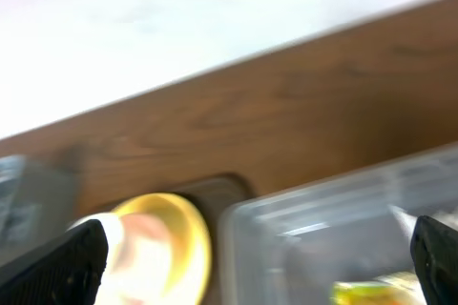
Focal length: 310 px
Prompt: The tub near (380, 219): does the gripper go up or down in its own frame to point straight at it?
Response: down

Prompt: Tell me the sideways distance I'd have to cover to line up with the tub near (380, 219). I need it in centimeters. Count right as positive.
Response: 12.7

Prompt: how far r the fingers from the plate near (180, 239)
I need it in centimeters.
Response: 31.1

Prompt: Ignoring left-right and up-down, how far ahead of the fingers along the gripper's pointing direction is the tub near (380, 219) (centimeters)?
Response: 17.5

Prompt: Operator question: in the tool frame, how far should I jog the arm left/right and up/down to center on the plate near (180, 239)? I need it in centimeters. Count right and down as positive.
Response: (-8.9, 20.5)

